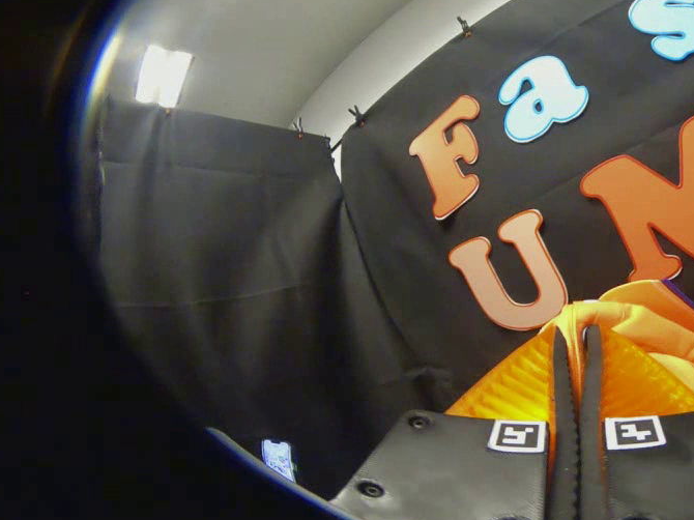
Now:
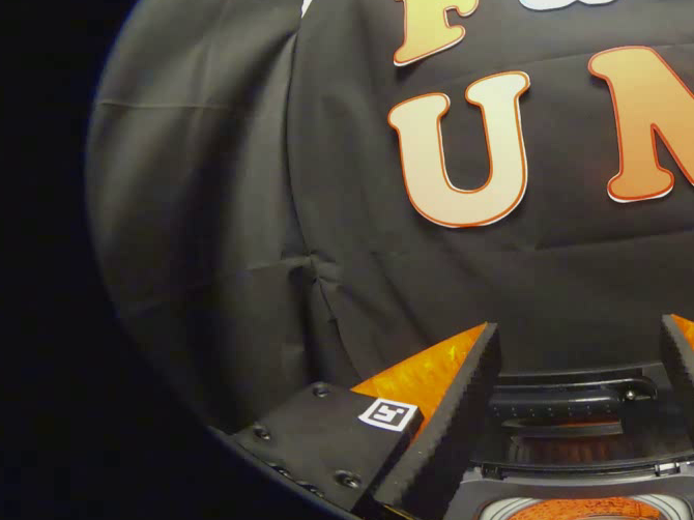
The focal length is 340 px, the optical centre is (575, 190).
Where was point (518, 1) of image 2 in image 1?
[507, 137]
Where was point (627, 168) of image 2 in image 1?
[638, 264]
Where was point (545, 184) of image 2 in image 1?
[583, 289]
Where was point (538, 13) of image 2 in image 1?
[527, 145]
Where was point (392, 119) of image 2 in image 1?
[452, 261]
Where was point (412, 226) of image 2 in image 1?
[496, 333]
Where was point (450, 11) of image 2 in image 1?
[459, 161]
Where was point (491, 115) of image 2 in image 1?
[523, 248]
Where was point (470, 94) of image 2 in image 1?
[502, 235]
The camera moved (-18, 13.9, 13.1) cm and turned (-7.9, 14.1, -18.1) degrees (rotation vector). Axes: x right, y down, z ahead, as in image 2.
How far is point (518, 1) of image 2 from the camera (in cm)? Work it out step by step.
In image 1: (507, 137)
Lens distortion: too large to triangulate
Depth by eye: about 68.0 cm
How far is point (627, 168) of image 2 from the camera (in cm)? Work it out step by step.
In image 1: (638, 264)
Lens distortion: too large to triangulate
Depth by eye: about 63.0 cm
